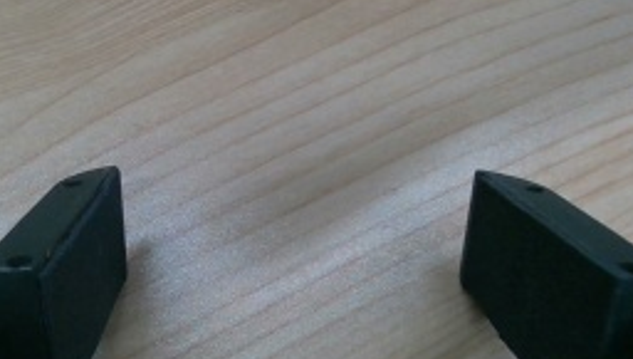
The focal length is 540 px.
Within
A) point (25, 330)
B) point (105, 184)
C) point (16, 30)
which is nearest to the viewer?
point (25, 330)

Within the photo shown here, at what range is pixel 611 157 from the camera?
0.130 metres

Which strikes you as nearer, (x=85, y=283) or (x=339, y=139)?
(x=85, y=283)

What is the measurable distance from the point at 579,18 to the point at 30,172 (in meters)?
0.143

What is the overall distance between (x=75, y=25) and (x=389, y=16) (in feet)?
0.268

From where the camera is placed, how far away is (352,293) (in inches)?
4.20

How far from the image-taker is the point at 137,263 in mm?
104

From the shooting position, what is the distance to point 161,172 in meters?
0.114

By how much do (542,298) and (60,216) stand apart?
6.6 cm

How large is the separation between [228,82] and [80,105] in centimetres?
3.5

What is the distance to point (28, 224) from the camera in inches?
2.74

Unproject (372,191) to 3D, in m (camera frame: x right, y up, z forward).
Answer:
(0.011, -0.003, 0.118)

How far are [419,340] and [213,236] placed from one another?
4.4cm

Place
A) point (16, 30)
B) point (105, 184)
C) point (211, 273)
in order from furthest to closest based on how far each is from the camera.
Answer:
1. point (16, 30)
2. point (211, 273)
3. point (105, 184)

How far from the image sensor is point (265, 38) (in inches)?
5.34

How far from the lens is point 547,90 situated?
5.40 inches

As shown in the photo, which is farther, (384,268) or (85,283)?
(384,268)

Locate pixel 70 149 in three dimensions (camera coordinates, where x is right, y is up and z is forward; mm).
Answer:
(-55, 7, 114)

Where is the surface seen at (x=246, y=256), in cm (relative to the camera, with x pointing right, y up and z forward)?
(-1.4, -1.5, 10.7)

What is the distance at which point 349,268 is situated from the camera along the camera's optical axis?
109 mm

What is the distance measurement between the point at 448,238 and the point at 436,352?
2.3cm

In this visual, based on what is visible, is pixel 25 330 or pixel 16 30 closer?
pixel 25 330

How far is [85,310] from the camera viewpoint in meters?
0.073
